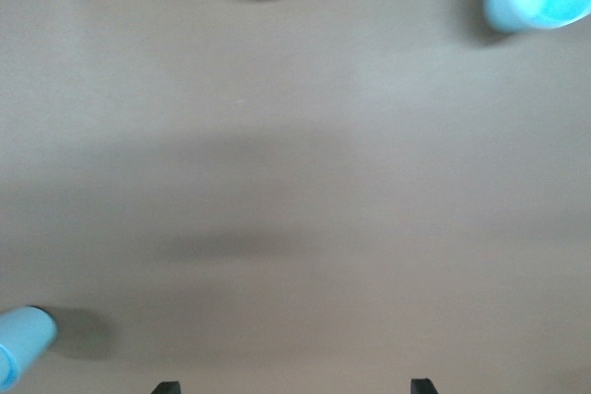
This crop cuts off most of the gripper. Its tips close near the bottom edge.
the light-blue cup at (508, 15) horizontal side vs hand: Right
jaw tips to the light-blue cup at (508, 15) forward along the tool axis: 19.7 cm
